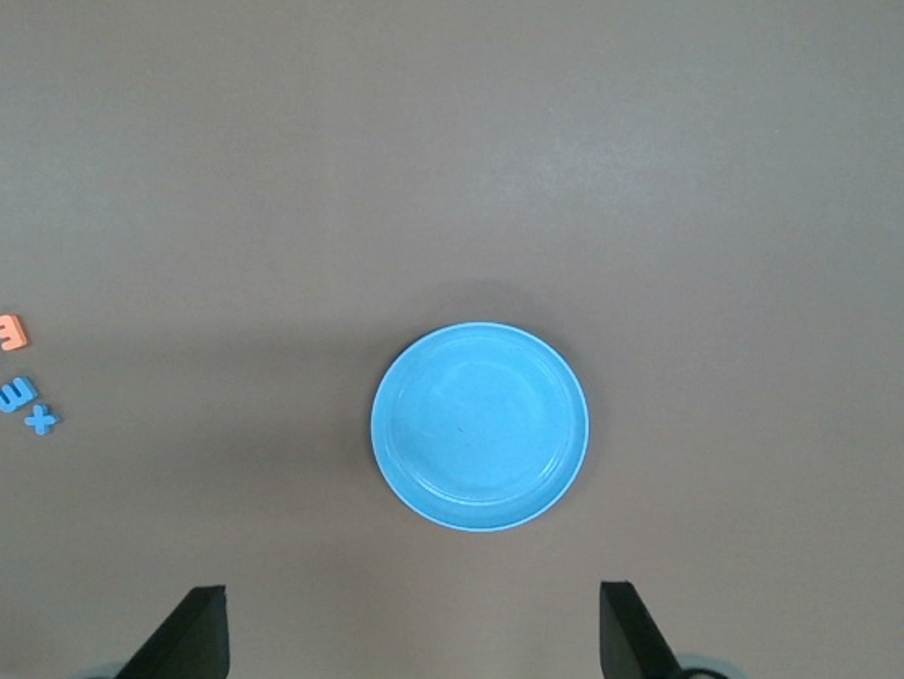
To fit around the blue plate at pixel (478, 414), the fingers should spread 196 mm.
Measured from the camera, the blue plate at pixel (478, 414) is 594 mm away.
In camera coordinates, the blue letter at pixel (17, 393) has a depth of 599 mm.
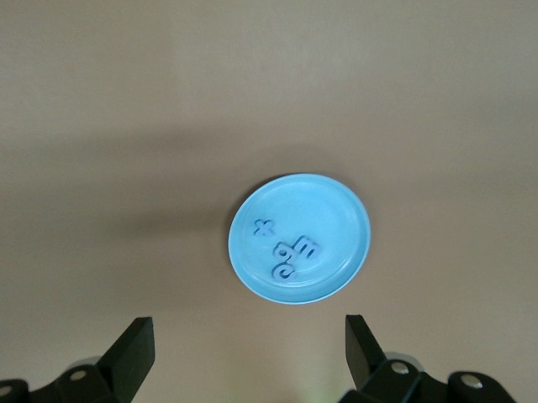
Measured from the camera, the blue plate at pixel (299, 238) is 467 mm away.
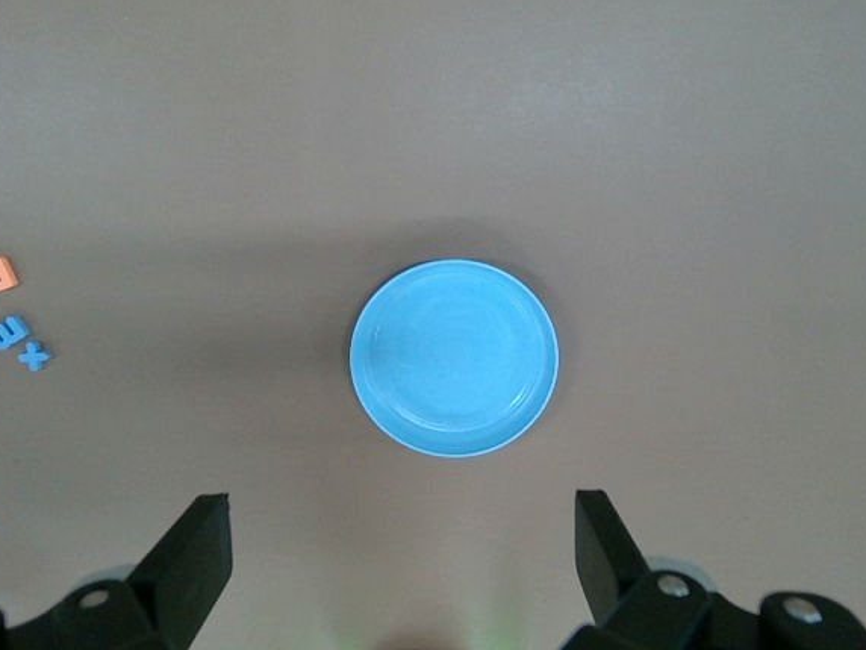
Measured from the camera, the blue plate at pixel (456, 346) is 574 mm away.
